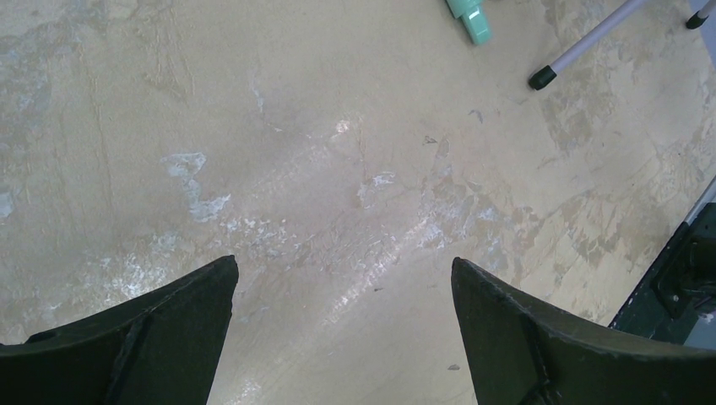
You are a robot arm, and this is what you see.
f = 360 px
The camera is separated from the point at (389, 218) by 35 cm.
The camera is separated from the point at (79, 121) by 26 cm.
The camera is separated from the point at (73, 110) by 26 cm.
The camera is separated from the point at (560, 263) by 44 cm.
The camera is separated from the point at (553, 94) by 45 cm.
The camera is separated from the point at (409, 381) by 36 cm.
